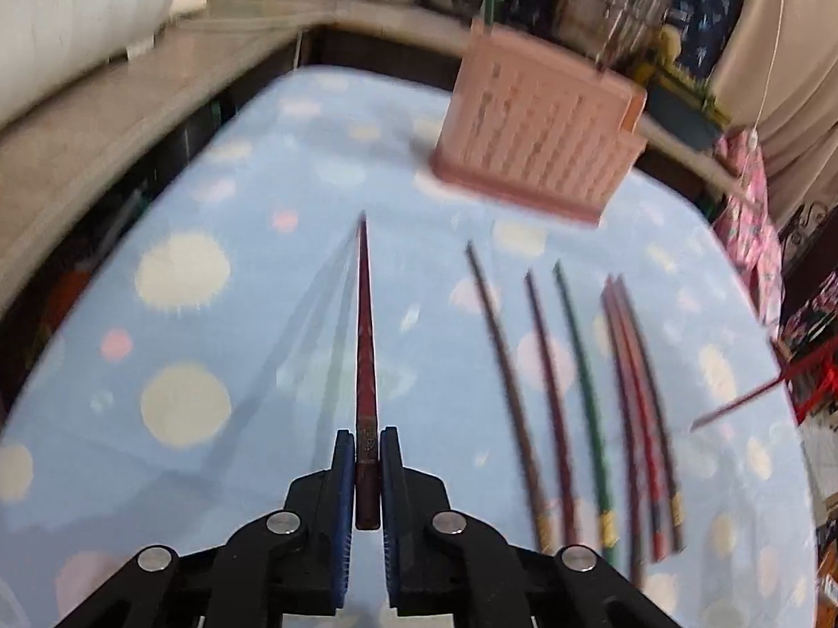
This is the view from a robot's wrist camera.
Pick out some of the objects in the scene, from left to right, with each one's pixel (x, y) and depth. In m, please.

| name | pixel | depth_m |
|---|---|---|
| pink plastic basket | [529, 121] | 0.299 |
| brown chopstick | [537, 500] | 0.200 |
| green chopstick | [609, 535] | 0.190 |

